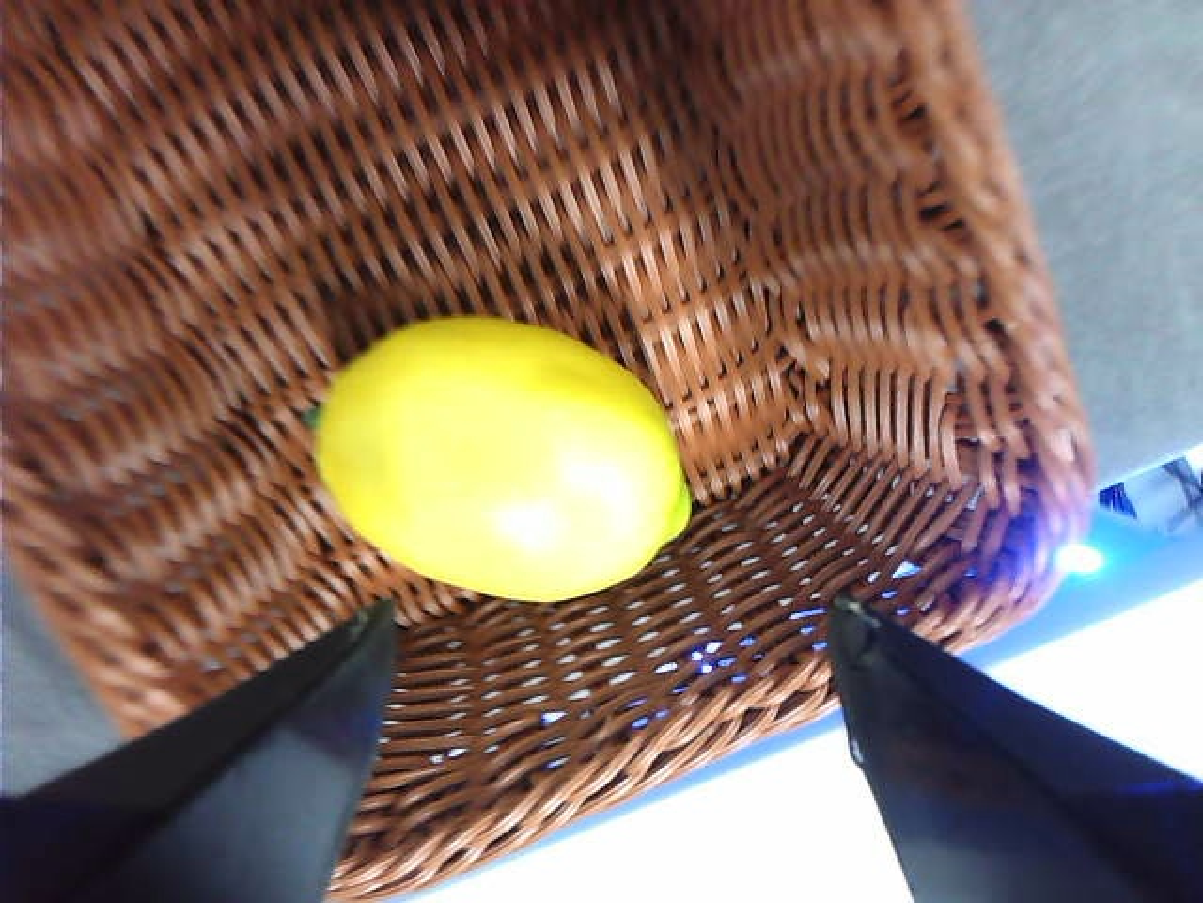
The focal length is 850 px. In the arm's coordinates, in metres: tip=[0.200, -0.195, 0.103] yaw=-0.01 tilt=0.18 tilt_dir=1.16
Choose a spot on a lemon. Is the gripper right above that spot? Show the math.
Lemon: pixel (499, 458)
Spot straight below the gripper: (602, 549)
Error right in the image: about -0.020 m
Error up in the image: about 0.020 m
Image right, in the arm's axes = (cos(yaw), sin(yaw)) = (cos(-0.01), sin(-0.01)) = (1.000, -0.010)
Image up, in the arm's axes = (-sin(yaw), cos(yaw)) = (0.010, 1.000)
Move = error right * image right + error up * image up = -0.020 * (1.000, -0.010) + 0.020 * (0.010, 1.000) = (-0.020, 0.020) m
Goal = tip + move = (0.200, -0.195) + (-0.020, 0.020) = (0.180, -0.175) m
Length of the move = sqrt((-0.020)^2 + 0.020^2) = 0.028 m
Lined up (within 0.02 m)? 0.028 >= 0.02, so no
